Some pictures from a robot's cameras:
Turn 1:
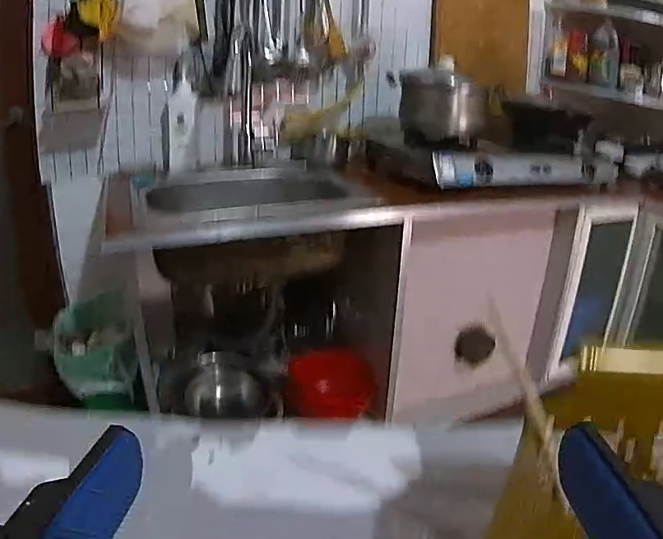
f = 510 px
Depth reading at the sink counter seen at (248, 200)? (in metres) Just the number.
1.08

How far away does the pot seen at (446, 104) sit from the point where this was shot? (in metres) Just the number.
1.22

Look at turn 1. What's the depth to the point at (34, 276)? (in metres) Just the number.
1.34

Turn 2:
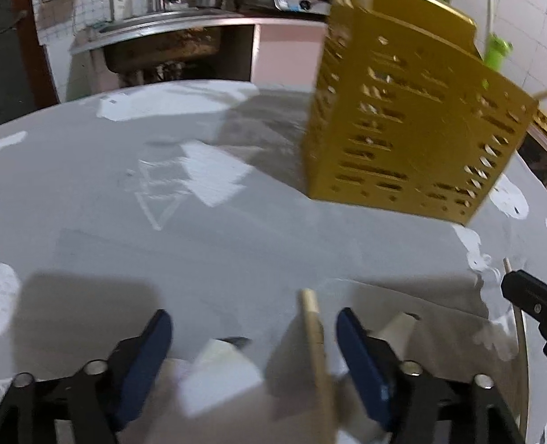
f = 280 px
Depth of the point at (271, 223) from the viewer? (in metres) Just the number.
0.17

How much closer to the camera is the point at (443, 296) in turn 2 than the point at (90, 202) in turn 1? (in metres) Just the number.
1.18

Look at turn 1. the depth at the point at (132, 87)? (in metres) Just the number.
1.26

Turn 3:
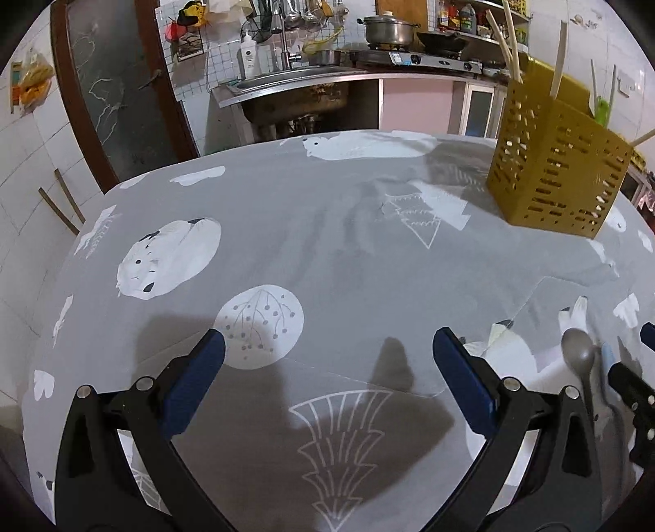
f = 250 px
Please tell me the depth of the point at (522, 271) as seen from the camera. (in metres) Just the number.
0.16

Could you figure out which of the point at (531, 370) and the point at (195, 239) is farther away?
point at (195, 239)

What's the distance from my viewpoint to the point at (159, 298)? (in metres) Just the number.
0.16

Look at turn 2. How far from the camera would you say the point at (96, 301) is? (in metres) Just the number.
0.12

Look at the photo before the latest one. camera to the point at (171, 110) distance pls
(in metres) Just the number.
0.25

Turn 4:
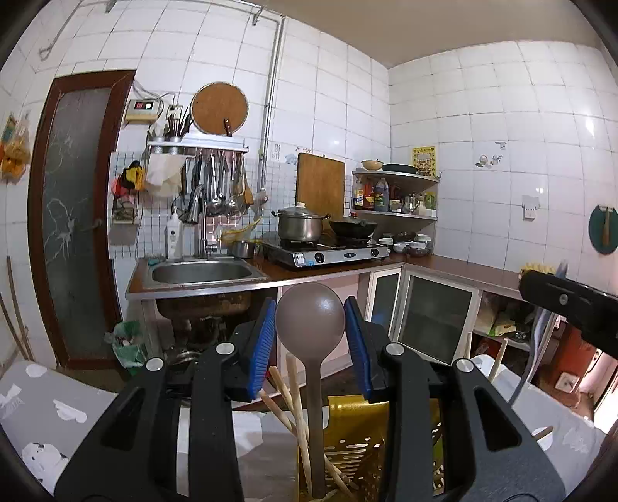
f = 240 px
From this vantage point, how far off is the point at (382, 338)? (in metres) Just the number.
0.09

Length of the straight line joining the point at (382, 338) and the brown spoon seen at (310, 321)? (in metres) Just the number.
0.04

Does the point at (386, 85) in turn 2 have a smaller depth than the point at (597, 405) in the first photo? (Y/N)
Y

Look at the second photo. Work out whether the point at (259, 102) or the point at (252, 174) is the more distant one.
point at (259, 102)

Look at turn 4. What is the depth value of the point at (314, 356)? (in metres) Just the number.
0.11

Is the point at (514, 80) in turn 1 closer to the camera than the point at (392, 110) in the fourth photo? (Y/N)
Y

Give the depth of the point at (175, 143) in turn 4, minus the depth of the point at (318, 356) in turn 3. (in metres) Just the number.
0.90

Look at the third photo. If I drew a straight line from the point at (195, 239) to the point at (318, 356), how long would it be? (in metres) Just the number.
0.15

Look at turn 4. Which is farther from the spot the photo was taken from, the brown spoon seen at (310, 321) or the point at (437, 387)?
brown spoon seen at (310, 321)

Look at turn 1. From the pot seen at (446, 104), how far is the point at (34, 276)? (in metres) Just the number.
1.26

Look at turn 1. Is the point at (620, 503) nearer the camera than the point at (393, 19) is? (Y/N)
Y

